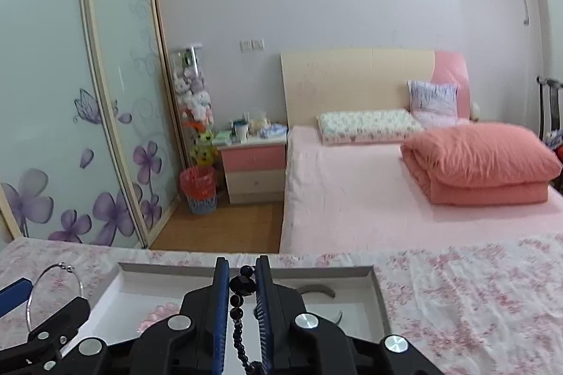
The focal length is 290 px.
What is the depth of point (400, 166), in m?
1.28
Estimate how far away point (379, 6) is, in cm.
162.0
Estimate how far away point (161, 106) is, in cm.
203.7
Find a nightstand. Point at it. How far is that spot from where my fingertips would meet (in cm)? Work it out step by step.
Where the fingertips would meet: at (245, 272), depth ~ 12.9 cm
Nightstand: at (255, 164), depth ~ 195.5 cm
Ahead = object depth - fingertip depth = 195.5 - 12.9 = 182.6 cm
Right of the fingertips ~ 8.3 cm
Down from the fingertips ~ -22.6 cm
Distance = sqrt(ahead**2 + right**2 + down**2) = sqrt(182.6**2 + 8.3**2 + (-22.6)**2) = 184.2 cm
